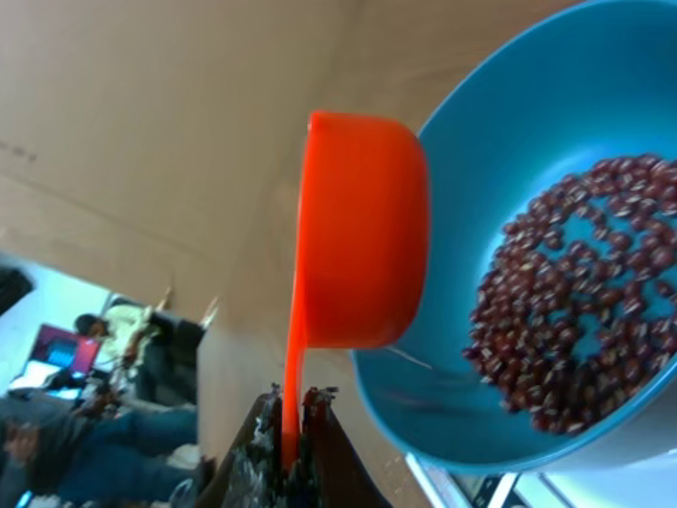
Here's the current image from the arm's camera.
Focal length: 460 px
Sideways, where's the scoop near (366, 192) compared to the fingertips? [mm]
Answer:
13 to the right
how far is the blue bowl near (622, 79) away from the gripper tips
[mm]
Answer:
171
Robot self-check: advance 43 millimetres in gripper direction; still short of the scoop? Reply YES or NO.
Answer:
NO
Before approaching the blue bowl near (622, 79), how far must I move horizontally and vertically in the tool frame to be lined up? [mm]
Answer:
118 to the right and 59 up
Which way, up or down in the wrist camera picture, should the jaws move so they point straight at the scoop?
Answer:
up
